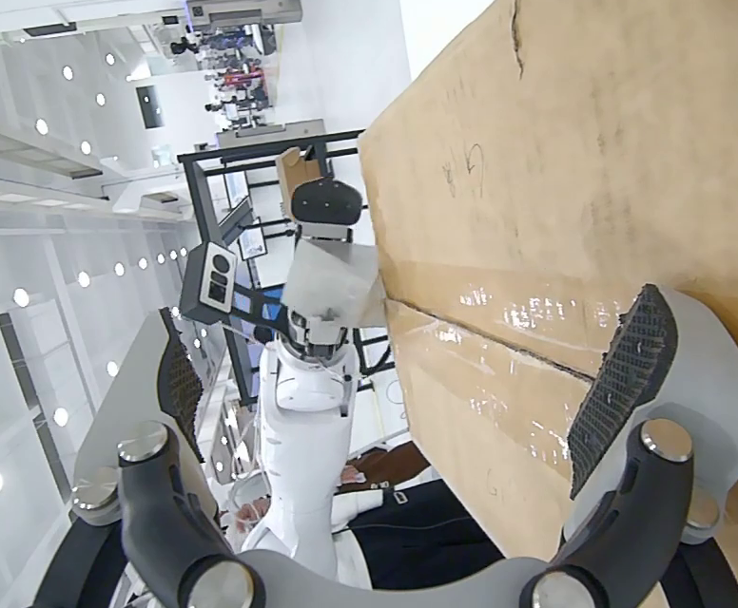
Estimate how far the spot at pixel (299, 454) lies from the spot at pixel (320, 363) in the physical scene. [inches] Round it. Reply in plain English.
Straight-line distance, the spot at pixel (320, 363) to the spot at pixel (299, 454): 6 inches.

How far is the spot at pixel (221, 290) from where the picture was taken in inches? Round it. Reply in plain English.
The camera is separated from the spot at pixel (221, 290) by 16 inches.

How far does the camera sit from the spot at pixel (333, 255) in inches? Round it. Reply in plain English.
The camera is separated from the spot at pixel (333, 255) by 16 inches.

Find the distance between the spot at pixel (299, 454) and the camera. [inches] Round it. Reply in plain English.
The estimated depth of the spot at pixel (299, 454) from the camera is 22 inches.

